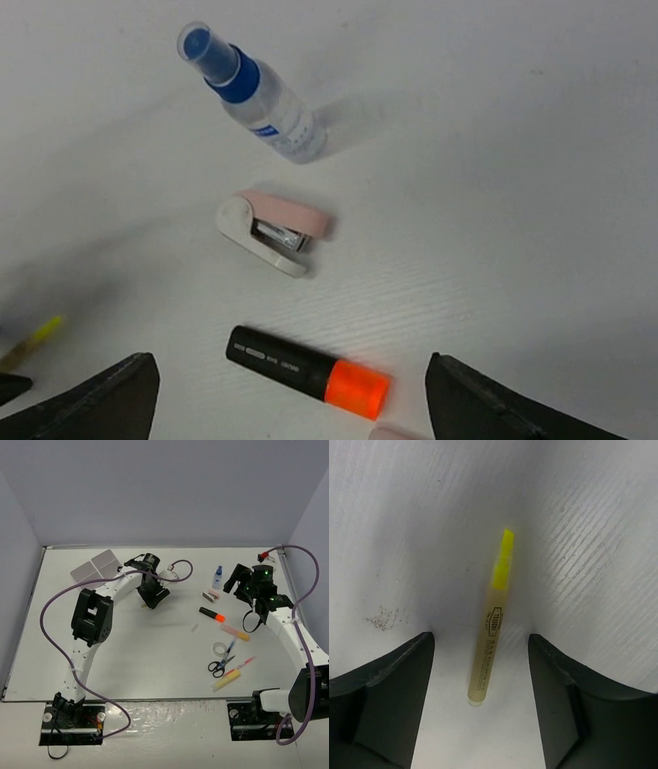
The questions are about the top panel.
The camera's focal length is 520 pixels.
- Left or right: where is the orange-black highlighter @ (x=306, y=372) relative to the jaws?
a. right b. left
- a. right
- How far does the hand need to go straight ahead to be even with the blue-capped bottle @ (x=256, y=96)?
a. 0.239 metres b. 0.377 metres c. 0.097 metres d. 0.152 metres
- d. 0.152 metres
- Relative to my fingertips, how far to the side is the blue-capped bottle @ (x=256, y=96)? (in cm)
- left 1.7 centimetres
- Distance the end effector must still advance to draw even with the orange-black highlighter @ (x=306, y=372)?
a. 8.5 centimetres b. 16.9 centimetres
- a. 8.5 centimetres
